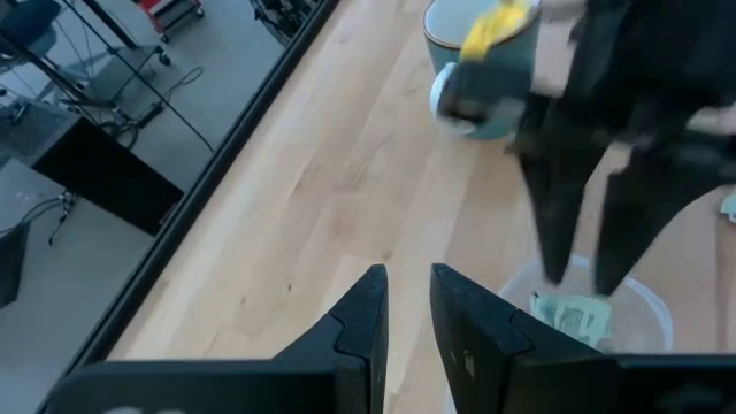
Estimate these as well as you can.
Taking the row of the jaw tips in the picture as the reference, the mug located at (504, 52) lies above it.
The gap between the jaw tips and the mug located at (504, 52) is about 24.3 cm.
